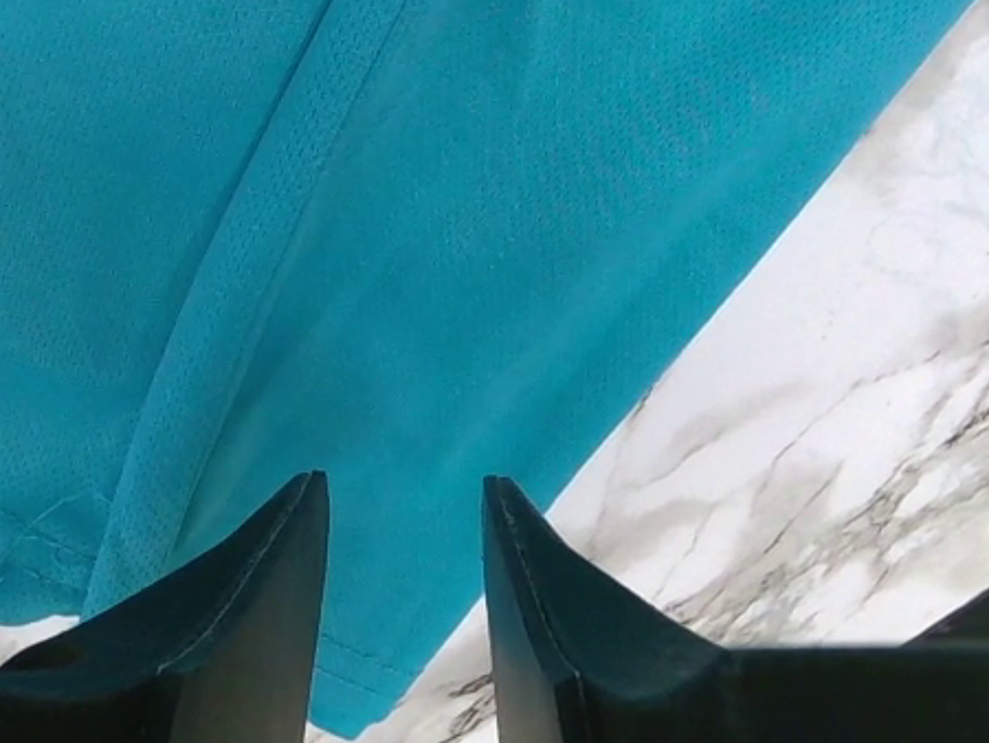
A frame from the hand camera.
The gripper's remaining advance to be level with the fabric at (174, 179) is 1.6 inches.
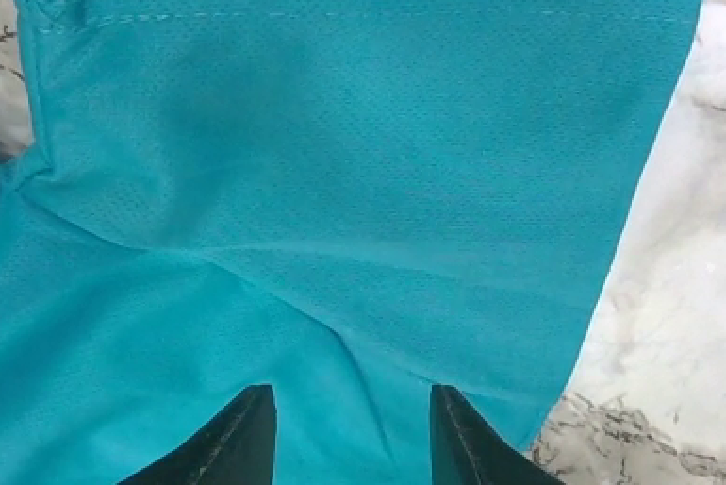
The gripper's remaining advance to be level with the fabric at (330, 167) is 2.6 inches.
